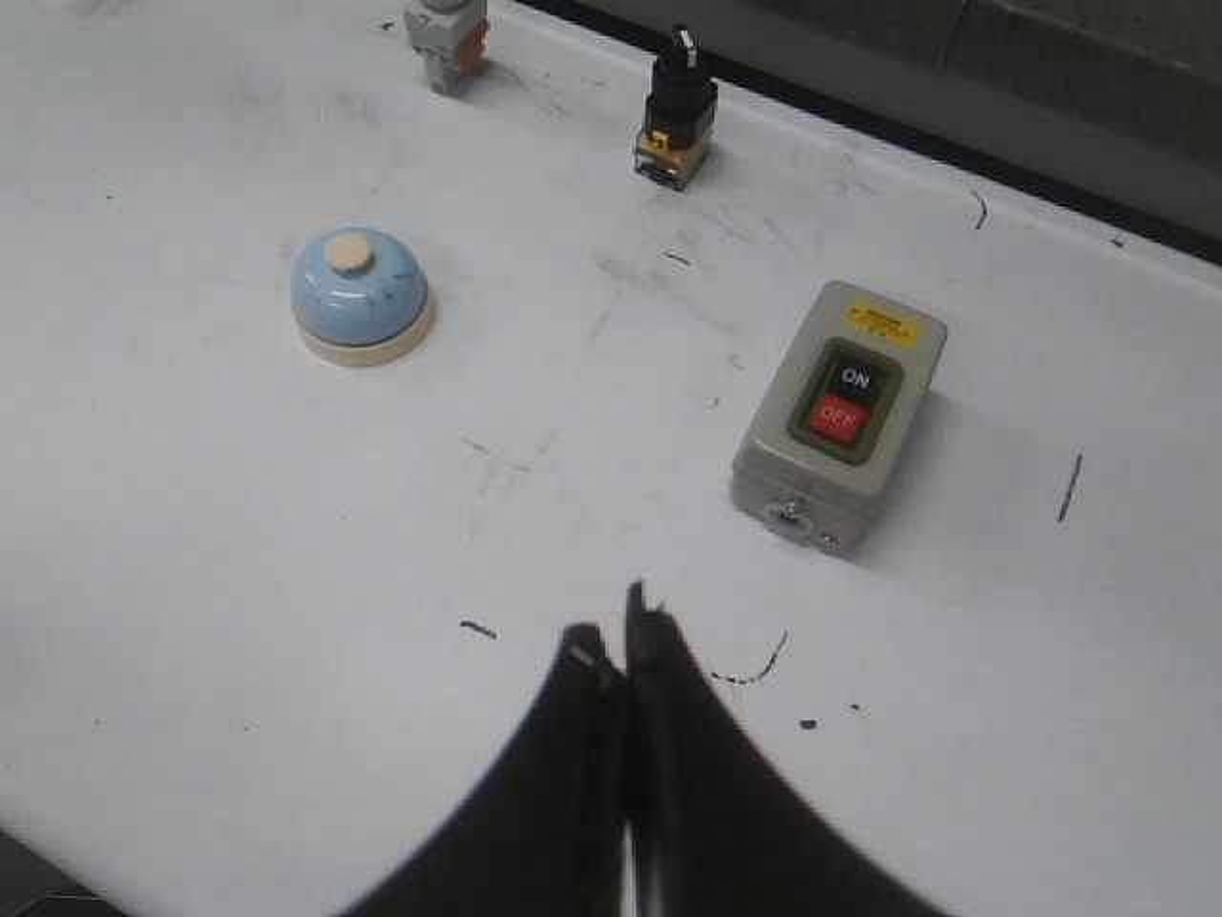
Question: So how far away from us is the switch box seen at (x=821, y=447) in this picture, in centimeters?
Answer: 35.2 cm, roughly.

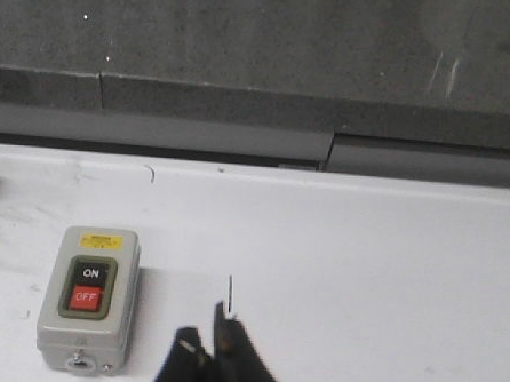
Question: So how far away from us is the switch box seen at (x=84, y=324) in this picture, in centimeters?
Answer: 36.4 cm, roughly.

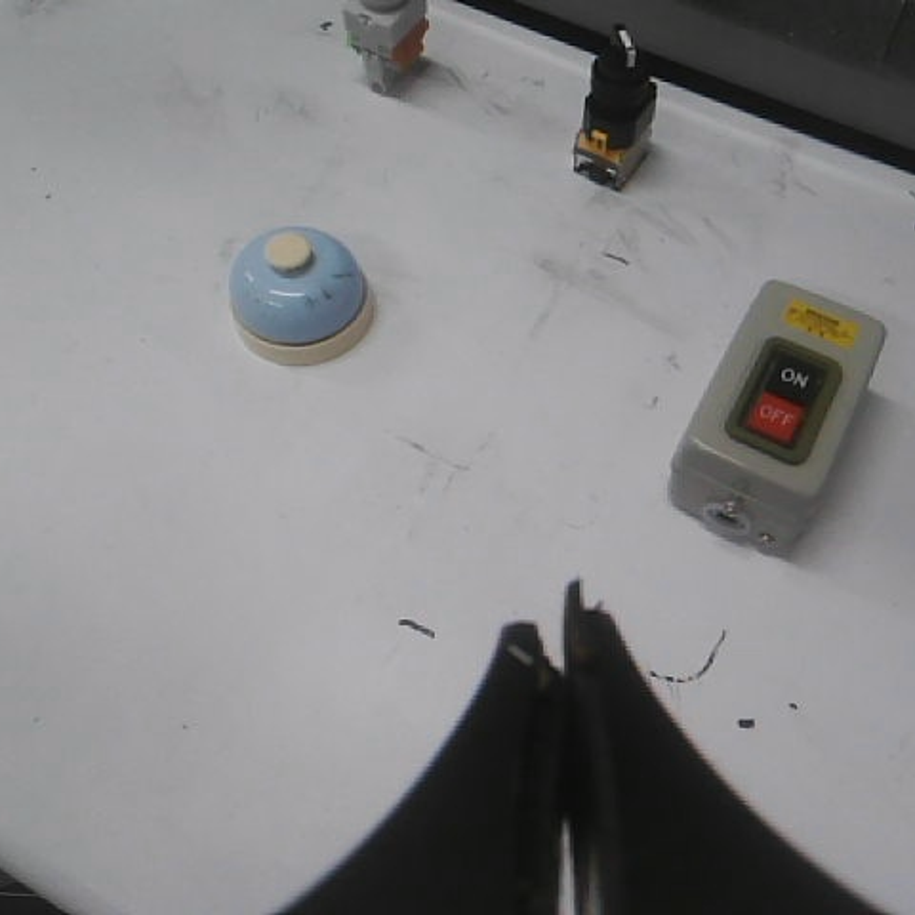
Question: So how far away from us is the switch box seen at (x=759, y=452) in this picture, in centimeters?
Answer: 35.4 cm, roughly.

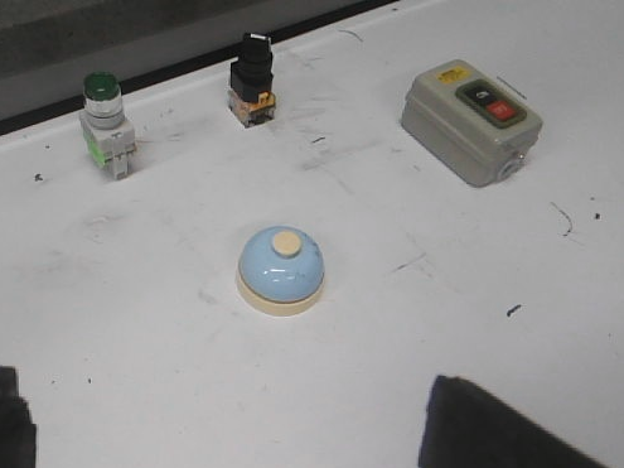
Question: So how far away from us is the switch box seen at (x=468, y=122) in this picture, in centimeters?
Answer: 48.2 cm, roughly.

